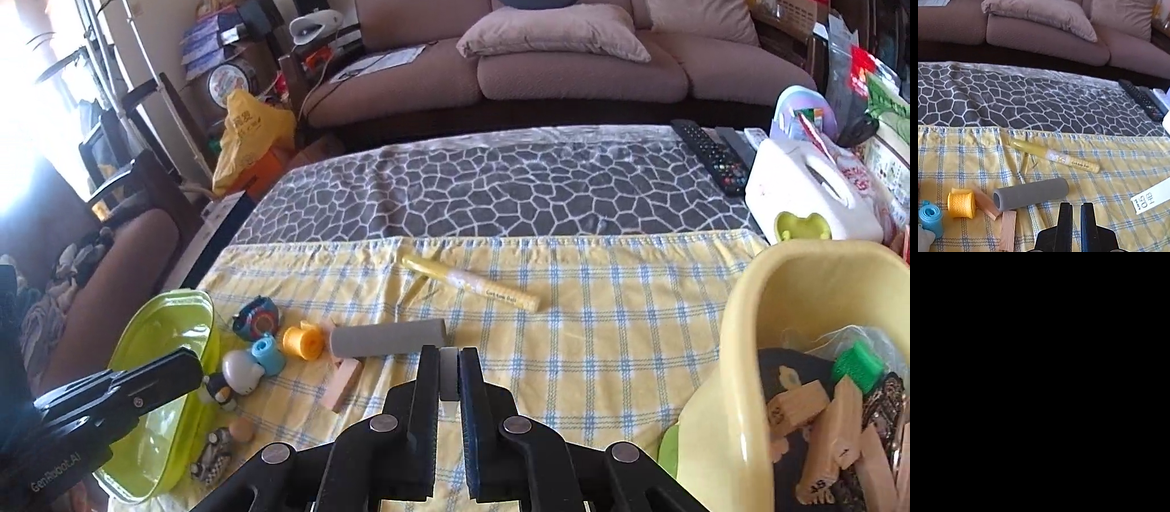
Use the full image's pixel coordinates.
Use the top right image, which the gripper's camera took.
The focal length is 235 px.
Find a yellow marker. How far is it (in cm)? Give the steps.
Position in the image: (1056, 156)
Edge pixels: (1007, 140), (1099, 170)
Apparent size = sqrt((1099 - 1007)**2 + (170 - 140)**2) = 97 px
Physical size ~ 15.1 cm
Depth = focal length * physical size / apparent size = 235 * 15.1 / 97 = 36.6 cm
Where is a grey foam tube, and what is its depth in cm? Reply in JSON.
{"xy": [1031, 193], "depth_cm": 27.6}
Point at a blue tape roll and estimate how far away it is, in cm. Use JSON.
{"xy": [931, 217], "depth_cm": 19.7}
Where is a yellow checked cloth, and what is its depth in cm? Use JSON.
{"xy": [1096, 178], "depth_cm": 37.3}
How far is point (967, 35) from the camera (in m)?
0.82
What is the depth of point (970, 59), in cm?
90.3
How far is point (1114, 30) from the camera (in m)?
1.42
